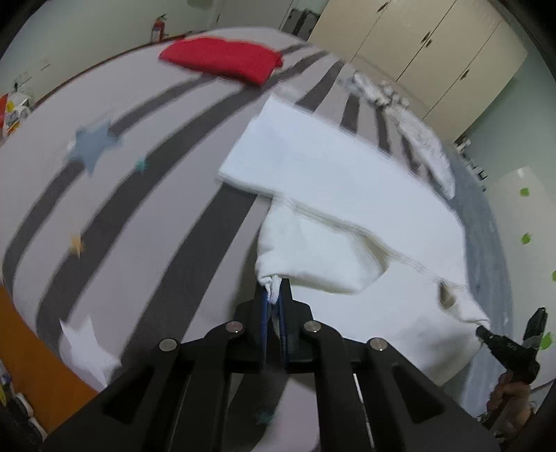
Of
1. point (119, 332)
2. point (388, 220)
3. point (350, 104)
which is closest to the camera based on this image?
point (119, 332)

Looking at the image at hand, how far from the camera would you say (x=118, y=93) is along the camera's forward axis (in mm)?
231

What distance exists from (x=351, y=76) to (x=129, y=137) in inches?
33.70

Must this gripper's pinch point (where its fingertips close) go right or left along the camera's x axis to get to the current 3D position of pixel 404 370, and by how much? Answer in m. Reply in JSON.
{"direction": "right", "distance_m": 0.044}

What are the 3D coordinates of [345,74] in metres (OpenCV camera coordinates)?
(0.281, -0.611, 0.653)

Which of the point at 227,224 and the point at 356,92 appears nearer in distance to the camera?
the point at 227,224

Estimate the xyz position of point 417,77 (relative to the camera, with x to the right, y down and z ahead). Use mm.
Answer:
(1088, -1156, 1040)

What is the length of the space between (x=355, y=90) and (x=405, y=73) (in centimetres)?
112.9

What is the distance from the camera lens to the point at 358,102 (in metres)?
0.523

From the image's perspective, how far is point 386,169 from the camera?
1.122 feet

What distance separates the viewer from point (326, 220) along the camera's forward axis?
235mm

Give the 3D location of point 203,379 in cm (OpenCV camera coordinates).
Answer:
(-2.1, 4.5, 5.0)

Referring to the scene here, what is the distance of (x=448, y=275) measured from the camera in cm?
29.4

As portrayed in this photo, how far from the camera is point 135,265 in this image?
15.2 centimetres

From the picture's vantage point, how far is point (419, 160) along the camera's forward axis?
0.492m

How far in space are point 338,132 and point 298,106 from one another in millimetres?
91

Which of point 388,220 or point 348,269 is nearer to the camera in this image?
point 348,269

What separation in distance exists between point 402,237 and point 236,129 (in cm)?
28.2

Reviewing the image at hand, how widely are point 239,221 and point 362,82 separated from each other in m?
0.804

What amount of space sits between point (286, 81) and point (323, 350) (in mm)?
517

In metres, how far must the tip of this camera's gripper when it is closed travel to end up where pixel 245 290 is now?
0.056

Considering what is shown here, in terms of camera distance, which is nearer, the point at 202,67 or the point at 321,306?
the point at 321,306

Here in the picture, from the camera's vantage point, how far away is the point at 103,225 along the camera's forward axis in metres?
0.153

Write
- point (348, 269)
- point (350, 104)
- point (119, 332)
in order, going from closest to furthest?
point (119, 332), point (348, 269), point (350, 104)

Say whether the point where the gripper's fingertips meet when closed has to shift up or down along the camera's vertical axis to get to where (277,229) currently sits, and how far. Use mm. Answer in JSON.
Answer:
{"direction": "up", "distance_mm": 34}

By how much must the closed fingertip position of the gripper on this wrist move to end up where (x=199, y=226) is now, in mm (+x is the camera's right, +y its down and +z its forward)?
(-69, -37, 59)

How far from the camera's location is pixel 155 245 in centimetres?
16.6
